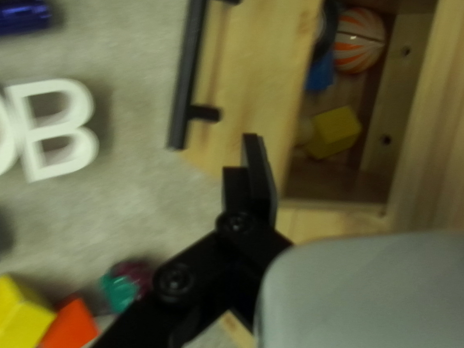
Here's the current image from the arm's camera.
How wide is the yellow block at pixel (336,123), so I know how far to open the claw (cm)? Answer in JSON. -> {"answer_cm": 4.9}
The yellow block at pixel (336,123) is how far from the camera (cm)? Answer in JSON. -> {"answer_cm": 37.3}
